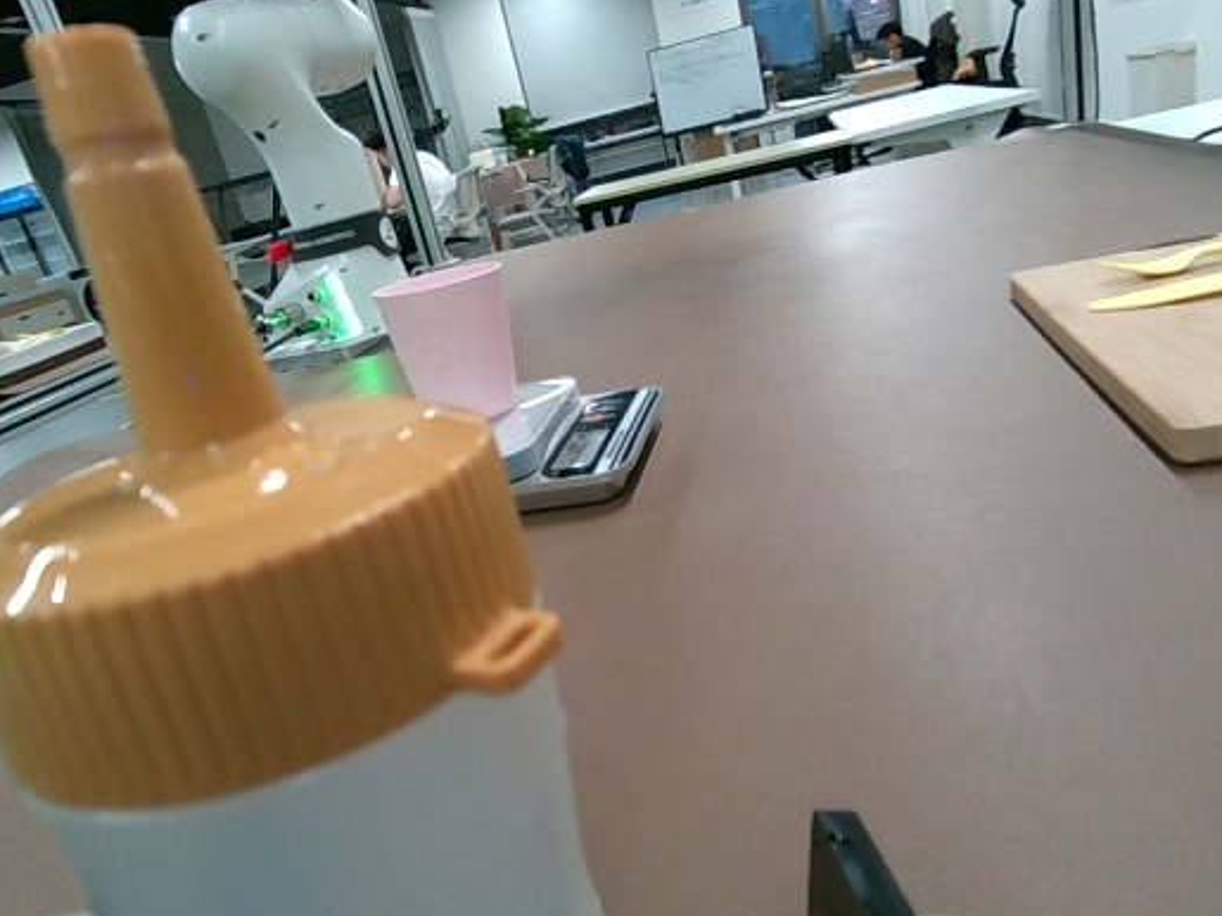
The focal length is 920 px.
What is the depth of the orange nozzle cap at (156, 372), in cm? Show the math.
Actual size ≈ 7.1 cm
Edges: (29, 43), (310, 767)
Apparent size = √((310 - 29)² + (767 - 43)²) = 777 px
Depth = focal length · actual size / apparent size = 920 · 7.1 / 777 = 8.4 cm
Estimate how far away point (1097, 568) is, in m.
0.320
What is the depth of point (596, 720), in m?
0.306
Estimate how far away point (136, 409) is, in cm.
9.1
